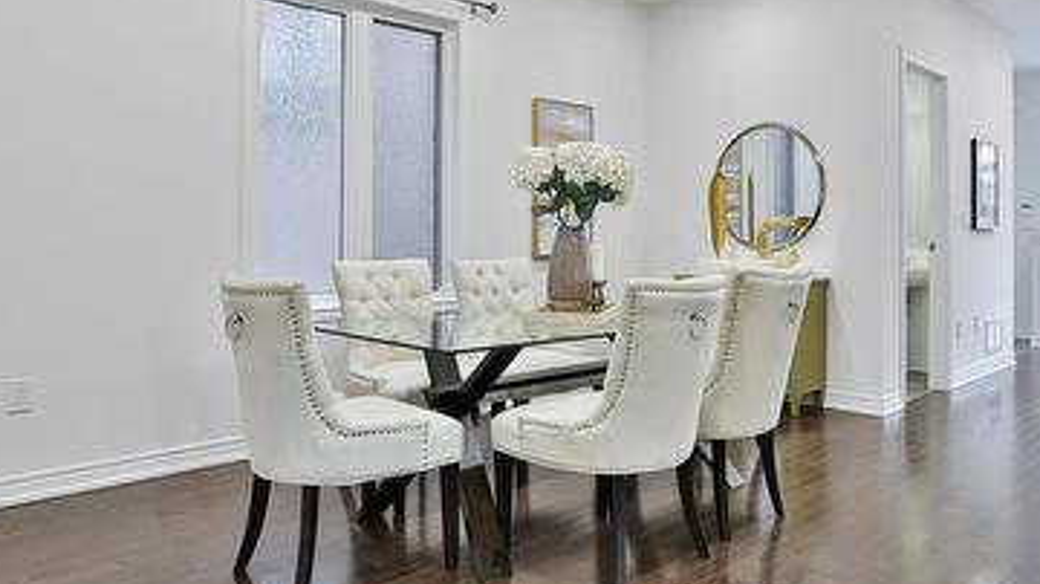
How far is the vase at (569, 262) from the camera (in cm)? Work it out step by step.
Endpoints: (569, 225), (569, 311)
Real span ≈ 35.1 cm
Span in pixels = 311 - 225 = 86 px
Focal length ≈ 850 px
Distance = focal length · real span / span in pixels = 850 · 35.1 / 86 = 346.9 cm
